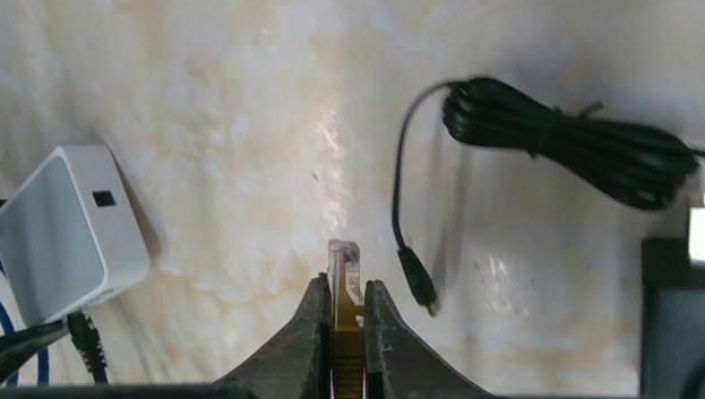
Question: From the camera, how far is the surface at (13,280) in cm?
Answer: 27.4

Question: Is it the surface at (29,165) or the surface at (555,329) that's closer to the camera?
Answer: surface at (555,329)

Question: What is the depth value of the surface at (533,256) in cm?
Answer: 15.7

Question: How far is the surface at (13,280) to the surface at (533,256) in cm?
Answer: 27.6

